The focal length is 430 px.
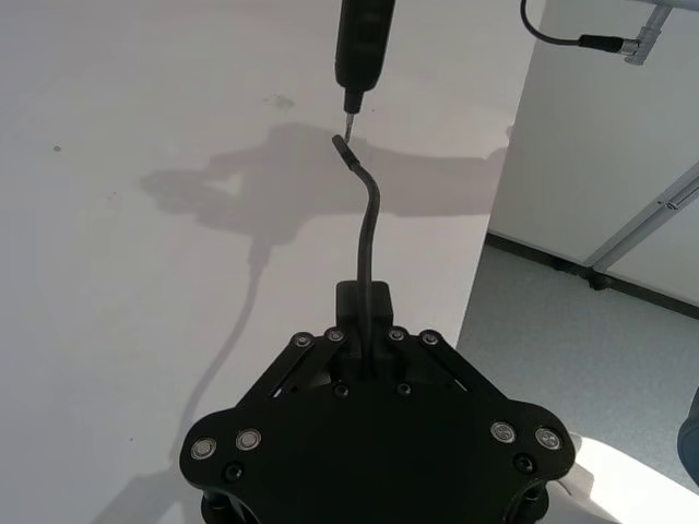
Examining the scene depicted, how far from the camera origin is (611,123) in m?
0.847

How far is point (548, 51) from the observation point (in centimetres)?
78.2

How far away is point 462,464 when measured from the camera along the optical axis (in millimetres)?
94

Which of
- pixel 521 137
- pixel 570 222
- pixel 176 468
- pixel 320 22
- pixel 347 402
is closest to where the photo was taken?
pixel 347 402

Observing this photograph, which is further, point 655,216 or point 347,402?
point 655,216

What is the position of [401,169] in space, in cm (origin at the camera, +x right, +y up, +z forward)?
(4.3, 8.1, 36.0)

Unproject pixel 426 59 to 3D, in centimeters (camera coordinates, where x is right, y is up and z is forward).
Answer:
(7.9, 21.6, 44.5)

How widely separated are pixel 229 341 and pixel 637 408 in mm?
1236

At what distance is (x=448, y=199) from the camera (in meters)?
0.349

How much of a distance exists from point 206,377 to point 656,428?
1.271 meters

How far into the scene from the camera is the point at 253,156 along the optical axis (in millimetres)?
347

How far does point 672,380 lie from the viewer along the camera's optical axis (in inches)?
46.22

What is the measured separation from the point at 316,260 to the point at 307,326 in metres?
0.051

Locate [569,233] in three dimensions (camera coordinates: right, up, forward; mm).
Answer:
(575, 89, 1122)

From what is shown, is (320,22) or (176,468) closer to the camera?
(176,468)

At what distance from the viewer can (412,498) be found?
0.087 meters

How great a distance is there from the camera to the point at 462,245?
1.072ft

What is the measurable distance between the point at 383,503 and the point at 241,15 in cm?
49.0

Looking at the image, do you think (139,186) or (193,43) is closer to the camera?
(139,186)

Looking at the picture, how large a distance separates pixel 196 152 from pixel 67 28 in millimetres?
201

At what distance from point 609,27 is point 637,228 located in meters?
0.527

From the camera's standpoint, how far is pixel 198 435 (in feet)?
0.335

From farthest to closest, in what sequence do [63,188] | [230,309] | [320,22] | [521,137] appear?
[521,137], [320,22], [63,188], [230,309]
